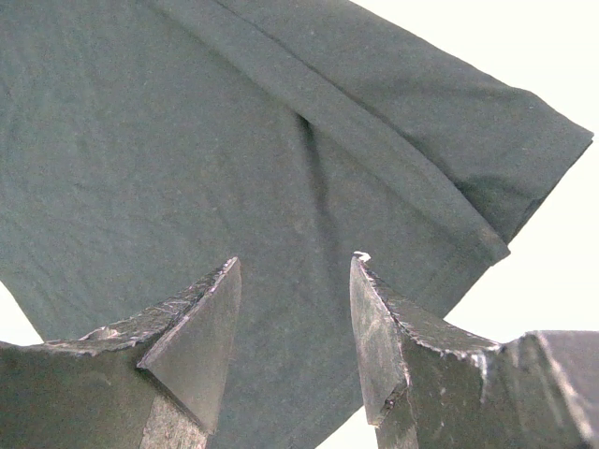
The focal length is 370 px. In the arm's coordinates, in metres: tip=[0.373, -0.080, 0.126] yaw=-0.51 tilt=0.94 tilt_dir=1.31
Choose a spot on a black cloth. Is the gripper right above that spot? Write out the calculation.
Black cloth: at (182, 136)
Where the gripper would land: (353, 252)
Offset right in the picture ≈ -0.142 m
Offset up in the picture ≈ 0.092 m
Picture right, in the arm's axes = (cos(yaw), sin(yaw)) = (cos(-0.51), sin(-0.51)) = (0.873, -0.488)
Picture up, in the arm's axes = (-sin(yaw), cos(yaw)) = (0.488, 0.873)
Move = offset right · picture right + offset up · picture up = -0.142 · (0.873, -0.488) + 0.092 · (0.488, 0.873) = (-0.079, 0.150) m
New position = tip + move = (0.373, -0.080) + (-0.079, 0.150) = (0.294, 0.070) m
Length of the move = √((-0.079)² + 0.150²) = 0.170 m
Lined up (within 0.02 m)? 0.170 ≥ 0.02, so no
